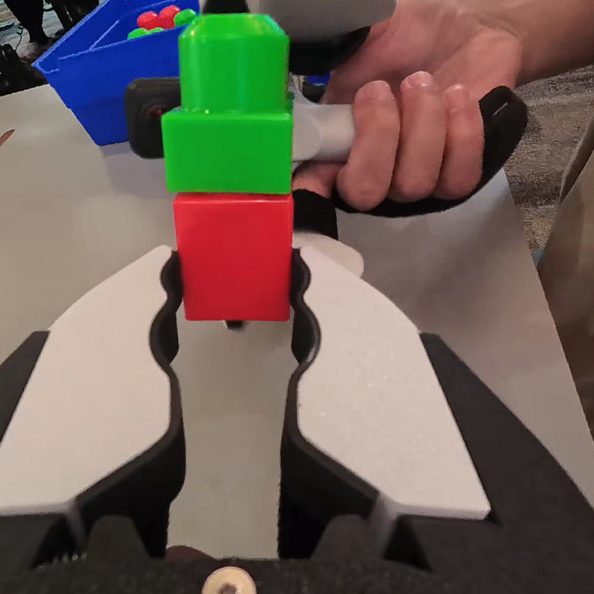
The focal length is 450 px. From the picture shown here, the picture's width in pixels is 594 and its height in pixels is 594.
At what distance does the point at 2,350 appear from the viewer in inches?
11.92

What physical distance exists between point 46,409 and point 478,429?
7.1 cm

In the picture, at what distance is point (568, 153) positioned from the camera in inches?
55.82

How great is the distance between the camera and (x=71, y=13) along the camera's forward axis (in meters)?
3.112

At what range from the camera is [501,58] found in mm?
252

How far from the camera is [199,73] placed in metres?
0.101

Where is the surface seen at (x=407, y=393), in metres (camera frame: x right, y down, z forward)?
(0.018, 0.017, 0.083)

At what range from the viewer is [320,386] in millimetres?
82

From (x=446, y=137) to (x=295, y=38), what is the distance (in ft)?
0.260

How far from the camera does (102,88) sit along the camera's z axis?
1.391 ft

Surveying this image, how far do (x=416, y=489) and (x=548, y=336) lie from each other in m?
0.196

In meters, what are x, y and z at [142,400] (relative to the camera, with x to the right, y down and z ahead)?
(-0.027, 0.017, 0.075)

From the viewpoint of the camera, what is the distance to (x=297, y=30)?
0.167 m

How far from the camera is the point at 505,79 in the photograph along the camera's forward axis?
0.819 feet

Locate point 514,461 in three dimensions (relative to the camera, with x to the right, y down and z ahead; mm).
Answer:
(31, 24, 74)
